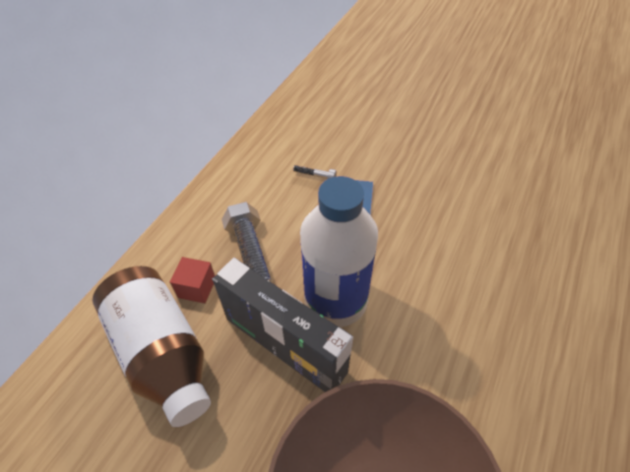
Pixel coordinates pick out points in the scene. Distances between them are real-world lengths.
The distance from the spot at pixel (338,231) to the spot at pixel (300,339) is 7.8 cm.
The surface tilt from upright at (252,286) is 90°.
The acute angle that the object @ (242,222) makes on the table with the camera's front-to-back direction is 18°.
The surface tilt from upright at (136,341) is 71°.
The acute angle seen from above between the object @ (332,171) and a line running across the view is 18°.
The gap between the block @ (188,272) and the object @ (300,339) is 2.6 cm.
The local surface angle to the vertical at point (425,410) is 28°.
